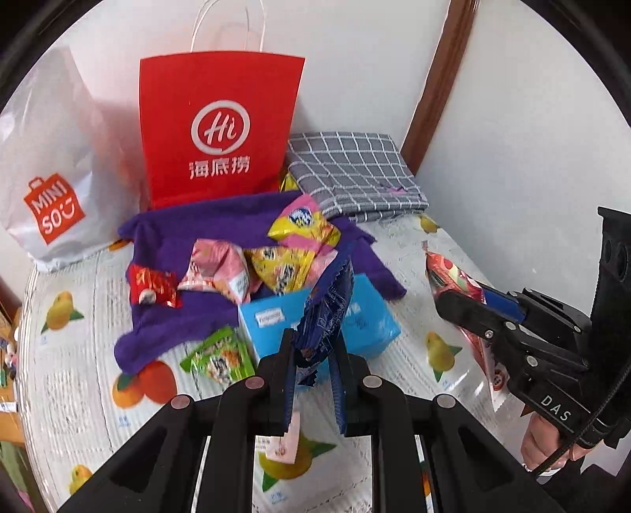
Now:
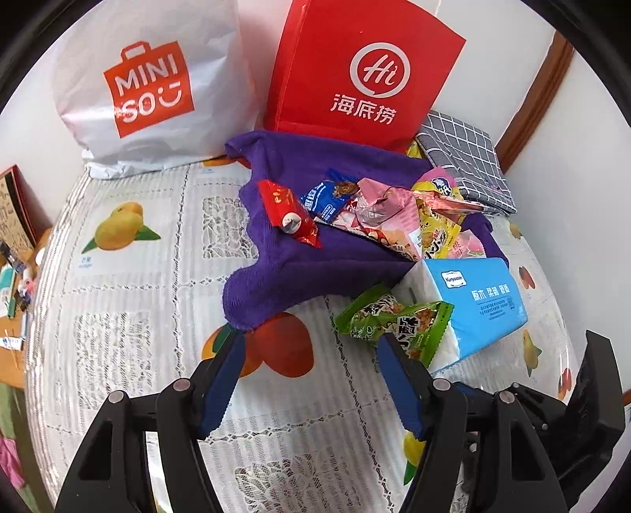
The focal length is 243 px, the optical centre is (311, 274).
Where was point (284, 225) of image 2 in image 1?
[140, 301]
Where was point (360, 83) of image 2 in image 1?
[205, 146]
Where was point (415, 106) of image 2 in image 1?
[271, 144]
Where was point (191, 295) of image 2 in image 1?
[103, 354]
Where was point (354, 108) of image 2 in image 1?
[210, 169]
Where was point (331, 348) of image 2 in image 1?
[189, 383]
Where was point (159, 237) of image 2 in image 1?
[82, 316]
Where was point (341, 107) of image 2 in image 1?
[198, 173]
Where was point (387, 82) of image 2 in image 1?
[230, 135]
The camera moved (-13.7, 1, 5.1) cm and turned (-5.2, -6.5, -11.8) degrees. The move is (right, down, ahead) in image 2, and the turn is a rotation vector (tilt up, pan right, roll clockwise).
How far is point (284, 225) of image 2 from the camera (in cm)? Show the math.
Match in image 1: (140, 301)
Lens distortion: too large to triangulate
Estimated depth ≈ 18.0 cm
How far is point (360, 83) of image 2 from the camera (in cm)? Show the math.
Match in image 1: (205, 146)
Lens distortion: too large to triangulate
Estimated depth ≈ 23.1 cm
